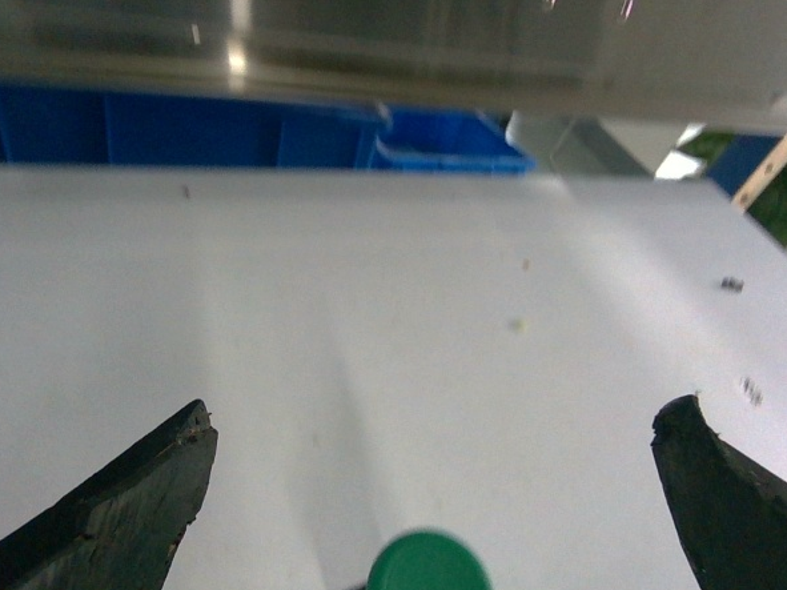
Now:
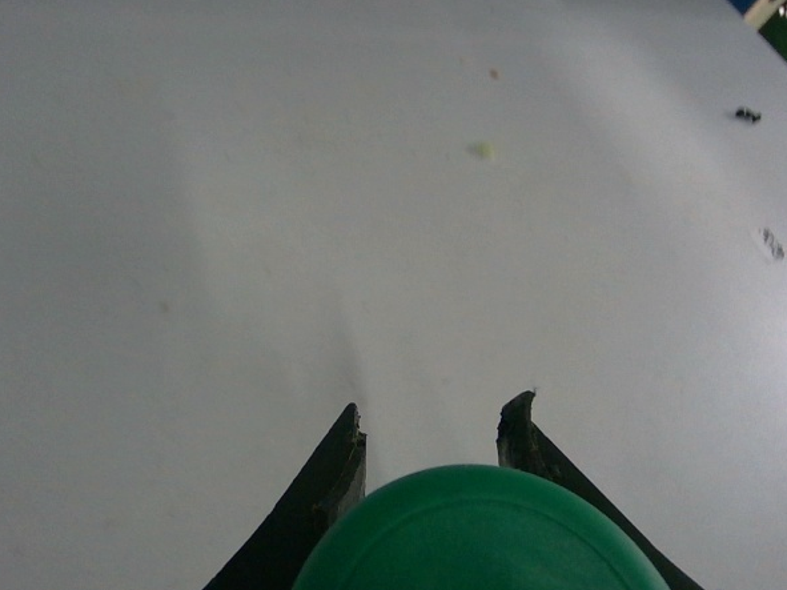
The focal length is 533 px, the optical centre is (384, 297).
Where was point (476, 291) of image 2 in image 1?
[514, 429]
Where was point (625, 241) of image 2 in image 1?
[627, 391]
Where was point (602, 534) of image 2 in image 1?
on the gripper
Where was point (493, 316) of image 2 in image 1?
[527, 447]
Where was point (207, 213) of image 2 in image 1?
[337, 376]
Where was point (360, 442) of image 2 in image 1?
on the gripper
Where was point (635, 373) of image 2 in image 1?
[634, 492]
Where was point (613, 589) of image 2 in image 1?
on the gripper
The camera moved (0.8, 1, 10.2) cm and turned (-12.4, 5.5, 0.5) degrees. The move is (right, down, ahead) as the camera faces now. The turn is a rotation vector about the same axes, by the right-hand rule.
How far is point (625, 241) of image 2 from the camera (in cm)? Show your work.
Match in image 1: (627, 391)
Lens distortion: small
Without the rotation = (627, 391) rotated by (12.4, -5.5, -0.5) degrees = (565, 271)
Parallax in x = 565 - 625 = -60 px
Pixels from centre = 565 - 384 = 181 px
Depth = (focal length * move right - pixels from centre * move ahead) / parallax = (533 * 0.8 - 181 * 10.2) / (-60) = (426.4 - 1846.2) / (-60) = -1419.8 / (-60) = 23.7 cm
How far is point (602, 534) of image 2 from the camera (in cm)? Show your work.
Match in image 1: it moves with the camera, so can't triangulate
Estimated depth ≈ 6.4 cm
